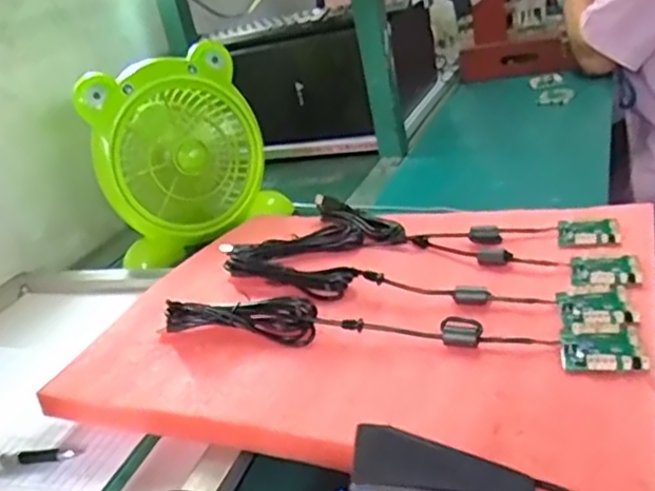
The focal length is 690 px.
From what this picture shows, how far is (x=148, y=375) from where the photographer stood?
595mm

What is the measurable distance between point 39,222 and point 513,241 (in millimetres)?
707

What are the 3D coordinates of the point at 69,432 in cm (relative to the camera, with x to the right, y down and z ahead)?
(-23.5, 17.0, 62.0)

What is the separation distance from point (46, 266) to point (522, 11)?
1.10m

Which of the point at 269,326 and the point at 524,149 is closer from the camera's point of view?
the point at 269,326

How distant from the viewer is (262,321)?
0.63 metres

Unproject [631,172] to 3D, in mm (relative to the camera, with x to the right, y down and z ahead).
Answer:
(657, -159, 1518)

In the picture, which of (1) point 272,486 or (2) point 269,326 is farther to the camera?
(2) point 269,326

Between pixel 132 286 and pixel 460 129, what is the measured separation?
633 millimetres

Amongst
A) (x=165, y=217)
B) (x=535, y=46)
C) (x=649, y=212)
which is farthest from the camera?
(x=535, y=46)

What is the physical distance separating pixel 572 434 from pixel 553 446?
0.81 inches

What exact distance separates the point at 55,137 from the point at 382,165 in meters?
0.53

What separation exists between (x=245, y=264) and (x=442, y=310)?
21.5 cm

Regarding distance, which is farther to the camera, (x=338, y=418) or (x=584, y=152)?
(x=584, y=152)

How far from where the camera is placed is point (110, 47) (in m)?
1.16

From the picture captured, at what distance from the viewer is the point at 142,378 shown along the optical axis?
23.29 inches

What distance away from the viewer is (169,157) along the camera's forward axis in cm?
97.3

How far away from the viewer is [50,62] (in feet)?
3.50

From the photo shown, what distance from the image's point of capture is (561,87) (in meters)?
1.31

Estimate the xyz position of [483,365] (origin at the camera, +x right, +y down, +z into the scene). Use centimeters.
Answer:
(12.6, 9.6, 56.1)

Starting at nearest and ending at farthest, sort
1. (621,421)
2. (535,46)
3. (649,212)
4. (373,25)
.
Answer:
(621,421)
(649,212)
(373,25)
(535,46)

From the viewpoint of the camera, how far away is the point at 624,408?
1.623ft

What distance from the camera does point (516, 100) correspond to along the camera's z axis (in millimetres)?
1319
